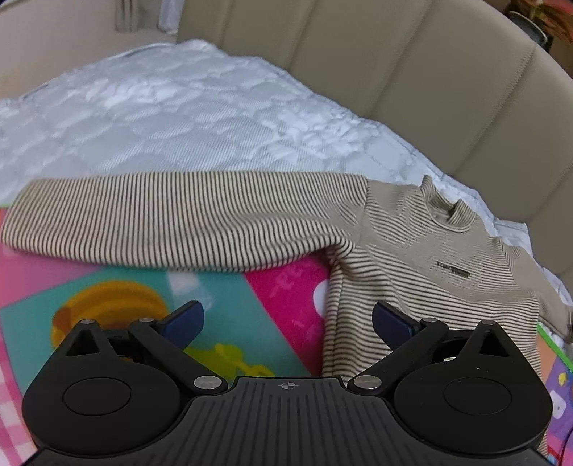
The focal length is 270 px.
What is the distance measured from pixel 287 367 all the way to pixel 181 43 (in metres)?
0.641

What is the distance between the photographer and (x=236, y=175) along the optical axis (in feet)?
0.754

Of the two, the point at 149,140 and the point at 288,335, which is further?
the point at 149,140

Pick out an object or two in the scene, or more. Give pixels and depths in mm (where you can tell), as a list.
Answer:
- white quilted blanket [178, 118]: 288 mm
- bright cartoon play mat [149, 299]: 155 mm
- striped sweater [413, 260]

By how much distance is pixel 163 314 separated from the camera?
0.502 feet

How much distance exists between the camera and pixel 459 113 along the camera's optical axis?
1.157 ft

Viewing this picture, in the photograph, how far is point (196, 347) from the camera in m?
0.152

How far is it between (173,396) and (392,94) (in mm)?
487

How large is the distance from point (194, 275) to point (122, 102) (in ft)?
0.899

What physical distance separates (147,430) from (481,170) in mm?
524

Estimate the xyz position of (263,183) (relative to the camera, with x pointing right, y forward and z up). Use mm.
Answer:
(-20, 232, 42)

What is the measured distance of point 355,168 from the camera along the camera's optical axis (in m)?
0.329

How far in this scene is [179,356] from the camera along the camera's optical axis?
7.0 cm

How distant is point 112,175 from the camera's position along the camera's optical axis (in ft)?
0.697

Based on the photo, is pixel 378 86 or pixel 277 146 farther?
pixel 378 86

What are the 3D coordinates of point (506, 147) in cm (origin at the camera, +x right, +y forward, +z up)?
(37.2, 33.2, 14.5)

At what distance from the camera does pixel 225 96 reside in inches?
13.66

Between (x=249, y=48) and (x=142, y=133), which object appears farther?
(x=249, y=48)
